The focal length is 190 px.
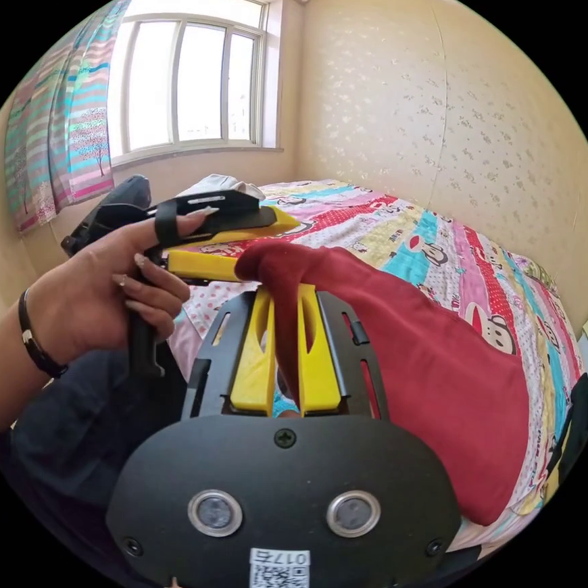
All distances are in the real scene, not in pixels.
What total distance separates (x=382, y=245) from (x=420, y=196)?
1.180 meters

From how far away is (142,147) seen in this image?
824 millimetres

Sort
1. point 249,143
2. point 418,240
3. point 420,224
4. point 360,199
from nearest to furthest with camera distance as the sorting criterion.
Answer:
point 418,240, point 420,224, point 360,199, point 249,143

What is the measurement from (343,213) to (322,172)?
1.236 metres

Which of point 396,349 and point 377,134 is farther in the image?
point 377,134

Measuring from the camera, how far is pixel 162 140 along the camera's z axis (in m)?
0.919

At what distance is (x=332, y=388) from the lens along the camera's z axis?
2.56 inches

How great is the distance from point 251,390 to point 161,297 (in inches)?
4.79

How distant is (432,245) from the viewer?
0.641 meters

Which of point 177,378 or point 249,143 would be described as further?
point 249,143

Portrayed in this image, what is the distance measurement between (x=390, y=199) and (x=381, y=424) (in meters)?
1.593

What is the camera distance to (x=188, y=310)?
0.933 ft

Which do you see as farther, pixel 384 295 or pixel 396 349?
pixel 384 295

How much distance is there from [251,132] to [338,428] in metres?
2.186

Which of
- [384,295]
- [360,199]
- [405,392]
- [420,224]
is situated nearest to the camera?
[405,392]

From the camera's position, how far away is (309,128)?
1458 mm

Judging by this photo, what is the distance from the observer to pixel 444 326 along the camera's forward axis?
0.953 feet

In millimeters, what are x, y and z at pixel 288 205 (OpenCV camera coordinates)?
(-23, -401, 810)

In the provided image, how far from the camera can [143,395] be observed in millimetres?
206

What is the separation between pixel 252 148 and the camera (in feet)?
4.347

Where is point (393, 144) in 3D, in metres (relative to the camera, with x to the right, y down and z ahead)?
(0.828, -1.200, 1.128)

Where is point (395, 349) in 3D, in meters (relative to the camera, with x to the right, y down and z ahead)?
(0.147, 0.079, 0.247)

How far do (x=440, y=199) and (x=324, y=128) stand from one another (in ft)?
4.008
